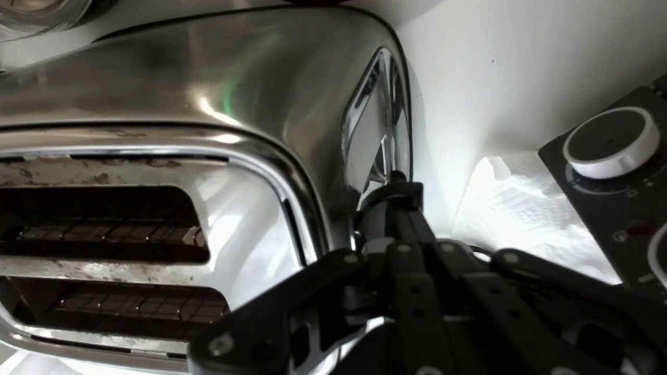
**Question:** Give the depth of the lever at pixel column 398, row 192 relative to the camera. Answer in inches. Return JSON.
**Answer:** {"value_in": 6.7}

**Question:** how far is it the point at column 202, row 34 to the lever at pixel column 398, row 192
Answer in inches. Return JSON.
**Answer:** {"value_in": 6.1}

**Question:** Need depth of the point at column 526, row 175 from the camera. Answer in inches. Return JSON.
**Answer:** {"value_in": 10.6}

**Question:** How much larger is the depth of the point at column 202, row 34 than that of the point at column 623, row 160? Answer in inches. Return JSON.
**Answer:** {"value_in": 1.4}

